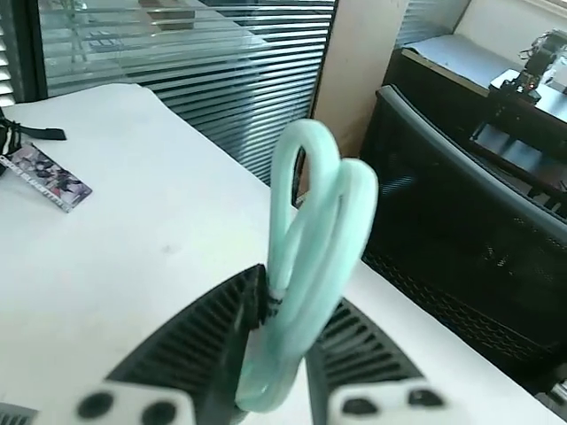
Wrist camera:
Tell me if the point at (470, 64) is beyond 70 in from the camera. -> No.
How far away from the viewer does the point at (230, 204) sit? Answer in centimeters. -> Around 59.5 cm.
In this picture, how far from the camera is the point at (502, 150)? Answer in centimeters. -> Around 114.5 cm.
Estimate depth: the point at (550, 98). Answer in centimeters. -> Around 111.9 cm.
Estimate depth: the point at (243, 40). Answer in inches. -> Around 36.8 in.
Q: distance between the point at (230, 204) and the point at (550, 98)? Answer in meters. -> Around 1.015 m.
